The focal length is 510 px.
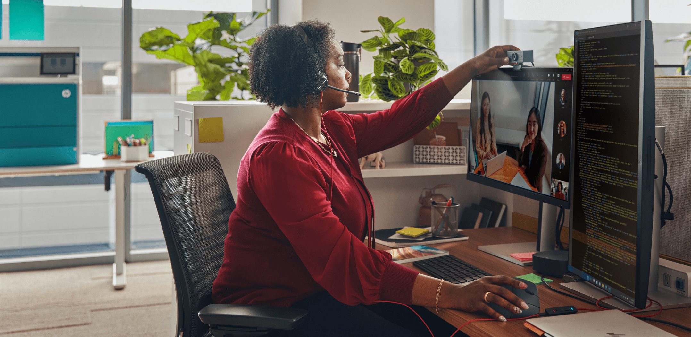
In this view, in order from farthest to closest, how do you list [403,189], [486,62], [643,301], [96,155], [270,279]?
[96,155]
[403,189]
[486,62]
[270,279]
[643,301]

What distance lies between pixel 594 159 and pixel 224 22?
7.86 ft

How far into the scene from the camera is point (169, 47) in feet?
9.84

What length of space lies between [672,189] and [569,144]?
0.89ft

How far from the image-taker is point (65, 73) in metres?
2.84

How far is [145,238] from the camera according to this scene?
142 inches

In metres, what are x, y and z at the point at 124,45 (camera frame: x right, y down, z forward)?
(-1.48, -0.82, 3.40)

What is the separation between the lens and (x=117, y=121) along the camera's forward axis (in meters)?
3.12

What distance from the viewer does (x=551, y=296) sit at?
112cm

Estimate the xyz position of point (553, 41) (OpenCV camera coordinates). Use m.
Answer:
(1.42, -0.86, 3.46)

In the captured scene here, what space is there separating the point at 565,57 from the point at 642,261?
1.75 meters

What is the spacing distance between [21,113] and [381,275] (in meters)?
2.52

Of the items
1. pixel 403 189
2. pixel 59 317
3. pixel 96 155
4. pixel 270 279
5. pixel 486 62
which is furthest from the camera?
pixel 96 155

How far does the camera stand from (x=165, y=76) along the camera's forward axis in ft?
11.6

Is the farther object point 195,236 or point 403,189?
point 403,189

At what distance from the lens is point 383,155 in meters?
2.08

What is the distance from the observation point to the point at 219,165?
1.47 meters

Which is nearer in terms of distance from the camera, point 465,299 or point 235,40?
point 465,299

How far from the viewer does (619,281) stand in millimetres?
1005

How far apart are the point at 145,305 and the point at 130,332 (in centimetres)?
38

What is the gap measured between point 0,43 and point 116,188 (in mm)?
1195

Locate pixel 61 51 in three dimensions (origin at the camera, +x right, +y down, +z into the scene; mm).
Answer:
(-1587, -655, 2834)

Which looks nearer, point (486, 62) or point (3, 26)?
point (486, 62)
